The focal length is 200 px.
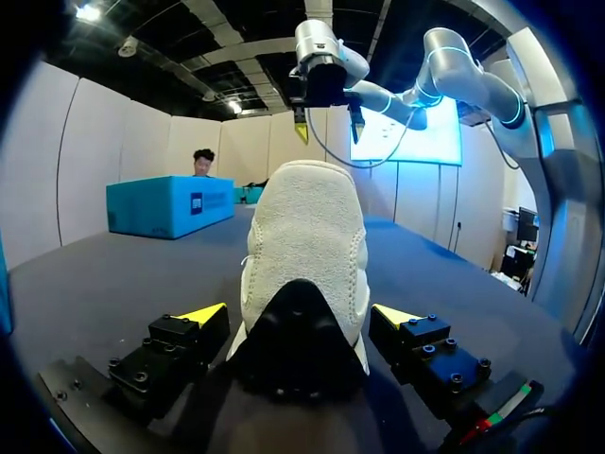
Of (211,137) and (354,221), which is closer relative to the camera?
(354,221)

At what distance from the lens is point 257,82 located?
11.643 feet

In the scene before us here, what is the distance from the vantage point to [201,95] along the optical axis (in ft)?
11.833

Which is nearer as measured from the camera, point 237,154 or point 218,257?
point 218,257

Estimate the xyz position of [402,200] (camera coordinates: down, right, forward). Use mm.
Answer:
(-342, 1101, 1954)

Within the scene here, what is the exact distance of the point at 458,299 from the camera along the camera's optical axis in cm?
18.4

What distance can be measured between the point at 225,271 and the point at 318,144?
2.209 m

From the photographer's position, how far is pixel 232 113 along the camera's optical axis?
14.581 ft

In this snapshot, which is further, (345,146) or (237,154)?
(237,154)

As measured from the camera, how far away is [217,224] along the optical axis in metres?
0.564

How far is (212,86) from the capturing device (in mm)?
3569

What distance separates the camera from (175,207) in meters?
0.374

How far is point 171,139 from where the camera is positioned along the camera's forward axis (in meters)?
1.976

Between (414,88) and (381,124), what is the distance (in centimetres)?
122.0

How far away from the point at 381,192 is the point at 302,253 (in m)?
2.214

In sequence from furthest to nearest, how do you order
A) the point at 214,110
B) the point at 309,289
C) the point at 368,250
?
the point at 214,110 > the point at 368,250 > the point at 309,289

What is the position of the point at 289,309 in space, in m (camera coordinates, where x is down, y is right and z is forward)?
(0.026, -0.004, 0.063)

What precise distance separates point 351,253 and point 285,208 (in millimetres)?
30

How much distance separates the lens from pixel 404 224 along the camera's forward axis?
1991mm

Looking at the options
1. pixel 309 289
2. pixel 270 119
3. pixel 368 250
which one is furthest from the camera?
pixel 270 119

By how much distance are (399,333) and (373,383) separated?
0.194ft

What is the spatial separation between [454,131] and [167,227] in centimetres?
181.5

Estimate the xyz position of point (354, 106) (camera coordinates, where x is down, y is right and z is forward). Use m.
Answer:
(-0.236, 0.102, 0.314)
